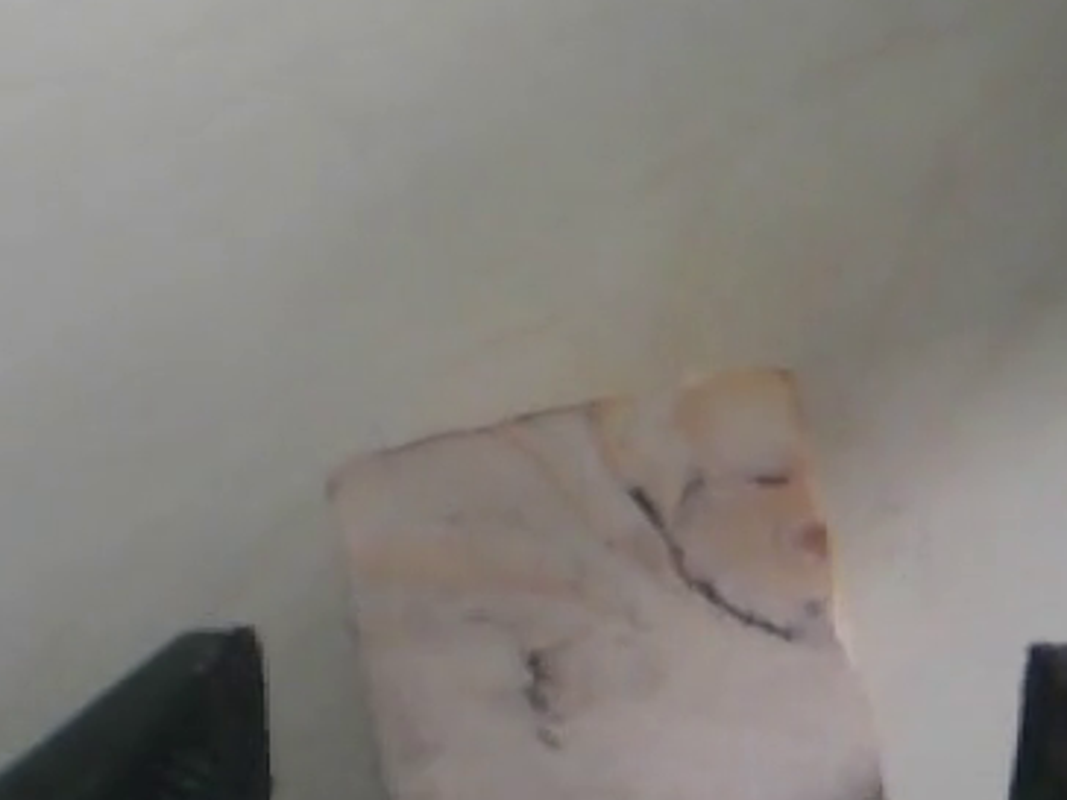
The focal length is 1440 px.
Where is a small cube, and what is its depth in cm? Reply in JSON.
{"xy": [622, 701], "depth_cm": 11.6}
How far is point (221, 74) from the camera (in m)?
0.163
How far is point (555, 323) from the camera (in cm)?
15.9
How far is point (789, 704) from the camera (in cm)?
11.5
